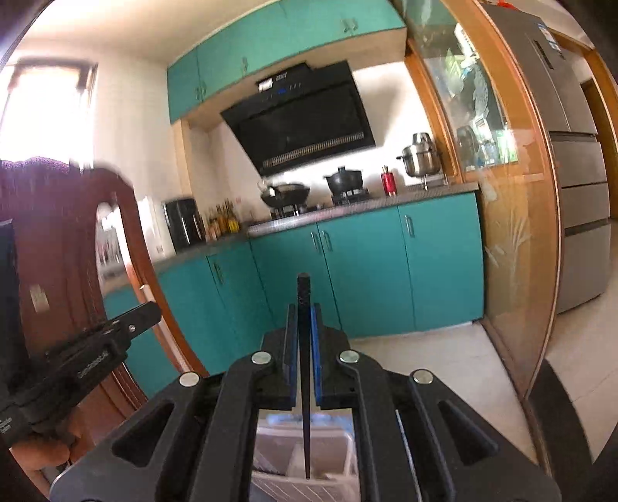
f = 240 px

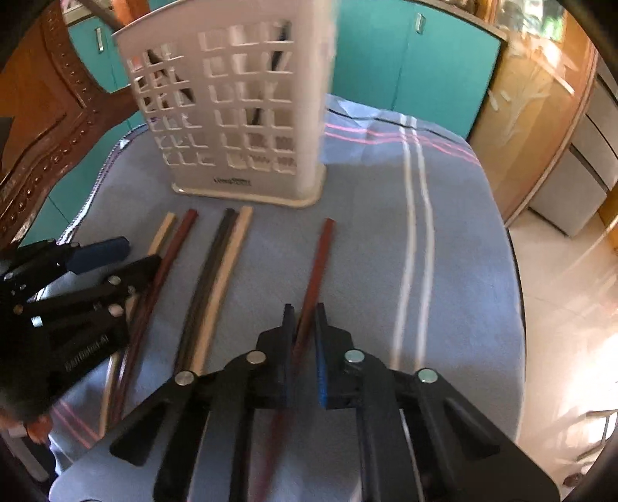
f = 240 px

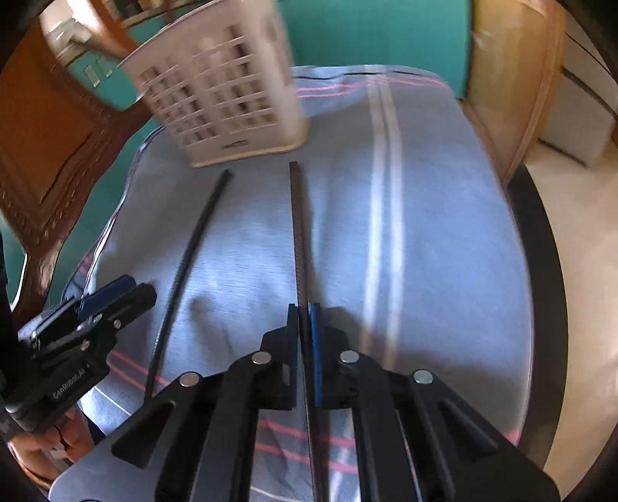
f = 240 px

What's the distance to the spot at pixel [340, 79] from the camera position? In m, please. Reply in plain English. It's 0.24 meters away.
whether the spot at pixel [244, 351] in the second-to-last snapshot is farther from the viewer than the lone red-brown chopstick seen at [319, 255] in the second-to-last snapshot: no
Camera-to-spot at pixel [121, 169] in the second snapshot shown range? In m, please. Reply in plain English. Close to 0.17 meters.
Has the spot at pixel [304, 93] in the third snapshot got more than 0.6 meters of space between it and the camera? no
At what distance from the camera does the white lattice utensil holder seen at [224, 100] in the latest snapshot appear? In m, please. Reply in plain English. Around 0.16 meters.
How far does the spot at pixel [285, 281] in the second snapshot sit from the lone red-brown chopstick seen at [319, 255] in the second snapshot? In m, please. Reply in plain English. approx 0.03 meters
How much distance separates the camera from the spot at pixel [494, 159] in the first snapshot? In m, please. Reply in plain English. Looks like 0.71 meters.
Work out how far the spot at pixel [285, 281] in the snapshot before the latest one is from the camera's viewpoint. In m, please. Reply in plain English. The depth is 0.14 meters.
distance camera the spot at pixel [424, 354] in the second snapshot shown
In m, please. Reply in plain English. It's about 0.11 meters away.
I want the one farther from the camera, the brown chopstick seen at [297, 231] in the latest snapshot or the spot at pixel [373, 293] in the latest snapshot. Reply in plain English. The brown chopstick seen at [297, 231] in the latest snapshot is more distant.
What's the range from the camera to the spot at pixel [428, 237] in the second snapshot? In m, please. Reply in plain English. Estimated at 0.15 meters.
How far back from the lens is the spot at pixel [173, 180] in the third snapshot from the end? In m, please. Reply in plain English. It's about 1.49 meters away.
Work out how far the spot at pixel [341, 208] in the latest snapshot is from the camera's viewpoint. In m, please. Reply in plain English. I'd estimate 0.16 meters.
